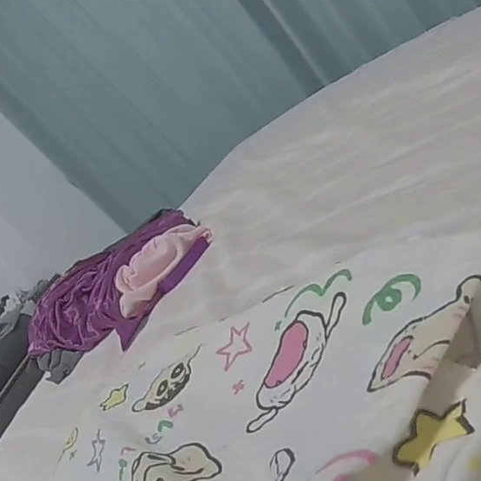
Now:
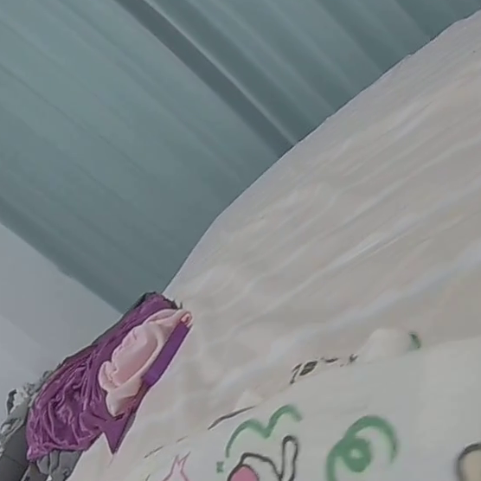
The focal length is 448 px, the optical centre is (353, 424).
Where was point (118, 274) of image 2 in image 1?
[125, 190]
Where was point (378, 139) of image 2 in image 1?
[416, 94]
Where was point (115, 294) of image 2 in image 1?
[120, 211]
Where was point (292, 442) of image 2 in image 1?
[341, 297]
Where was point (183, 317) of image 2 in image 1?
[203, 234]
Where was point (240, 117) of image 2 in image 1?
[274, 49]
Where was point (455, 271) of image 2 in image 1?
[476, 213]
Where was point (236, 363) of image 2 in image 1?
[263, 273]
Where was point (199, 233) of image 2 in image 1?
[214, 159]
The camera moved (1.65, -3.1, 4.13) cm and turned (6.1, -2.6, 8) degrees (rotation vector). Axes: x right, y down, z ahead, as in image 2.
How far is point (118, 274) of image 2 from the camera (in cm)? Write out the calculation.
Match in image 1: (125, 190)
Lens distortion: too large to triangulate
Depth by eye ≈ 222.7 cm
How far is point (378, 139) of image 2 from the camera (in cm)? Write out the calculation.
Match in image 1: (416, 94)
Lens distortion: too large to triangulate
Depth by eye ≈ 47.3 cm
